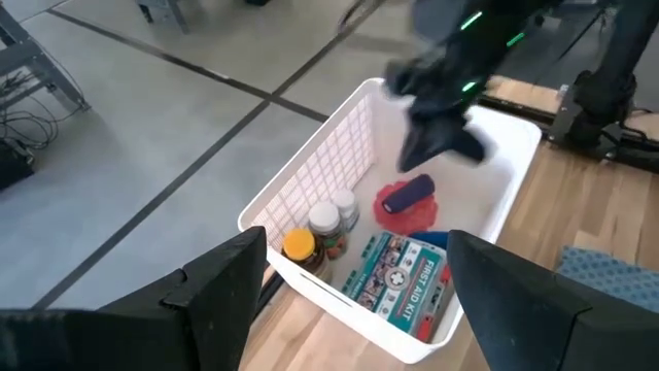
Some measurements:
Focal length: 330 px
* **distance camera to the point at 43,221:** 2.0 metres
* **the printed first-aid packet at 401,278 range from camera:** 0.5 metres
* **closer to viewer the purple tube at 410,193 vs the amber yellow-capped bottle at 300,247:** the amber yellow-capped bottle
* **the point at 410,212 camera distance:** 0.6 metres
* **the point at 55,214 depth estimate:** 2.0 metres
* **more distant: the point at 510,65 or the point at 186,106:** the point at 186,106
* **the point at 196,131 z distance from camera:** 2.3 metres
